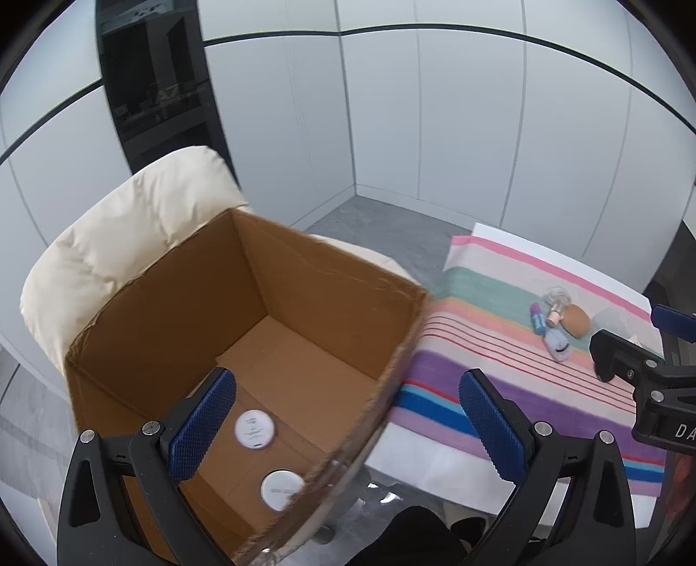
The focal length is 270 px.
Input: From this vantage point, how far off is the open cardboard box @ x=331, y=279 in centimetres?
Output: Approximately 27.6cm.
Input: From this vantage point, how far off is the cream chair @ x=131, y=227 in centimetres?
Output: 35.5cm or so.
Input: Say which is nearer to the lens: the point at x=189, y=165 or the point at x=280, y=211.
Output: I'd say the point at x=189, y=165.
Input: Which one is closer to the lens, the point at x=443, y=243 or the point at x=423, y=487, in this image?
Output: That's the point at x=423, y=487.
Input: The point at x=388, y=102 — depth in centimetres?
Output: Maybe 105.4cm.
